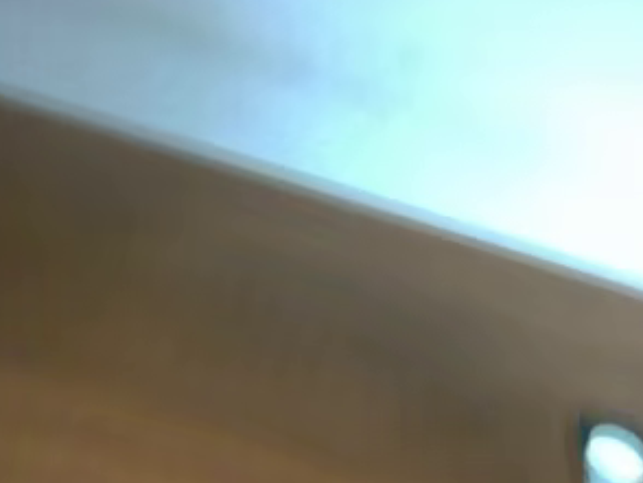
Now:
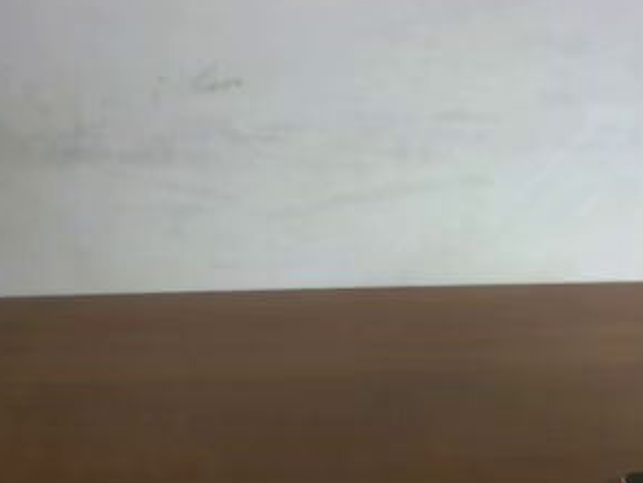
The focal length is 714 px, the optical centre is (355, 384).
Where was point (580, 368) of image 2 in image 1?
[586, 337]
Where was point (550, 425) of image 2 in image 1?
[548, 366]
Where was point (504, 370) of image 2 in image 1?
[535, 321]
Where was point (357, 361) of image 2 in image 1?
[443, 281]
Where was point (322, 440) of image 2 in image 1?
[407, 326]
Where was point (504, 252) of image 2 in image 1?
[571, 236]
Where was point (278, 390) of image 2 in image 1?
[388, 284]
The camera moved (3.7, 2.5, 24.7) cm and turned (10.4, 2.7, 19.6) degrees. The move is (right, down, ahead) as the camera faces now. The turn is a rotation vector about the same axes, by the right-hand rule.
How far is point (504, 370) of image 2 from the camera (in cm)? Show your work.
Match in image 1: (535, 321)
Lens distortion: small
Corrected for the turn = (535, 321) rotated by (-10.4, -2.7, -19.6) degrees = (490, 398)
Parallax in y = 398 - 370 = 28 px
Pixels from centre = 398 - 384 = 14 px
Depth = (focal length * move down - pixels from centre * move ahead) / parallax = (714 * 2.5 - 14 * 24.7) / 28 = (1785 - 345.8) / 28 = 1439.2 / 28 = 51.4 cm
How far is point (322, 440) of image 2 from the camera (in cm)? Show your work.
Match in image 1: (407, 326)
Lens distortion: small
Corrected for the turn = (407, 326) rotated by (-10.4, -2.7, -19.6) degrees = (373, 445)
Parallax in x = 373 - 322 = 51 px
Pixels from centre = 373 - 355 = 18 px
Depth = (focal length * move right - pixels from centre * move ahead) / parallax = (714 * 3.7 - 18 * 24.7) / 51 = (2641.8 - 444.6) / 51 = 2197.2 / 51 = 43.1 cm
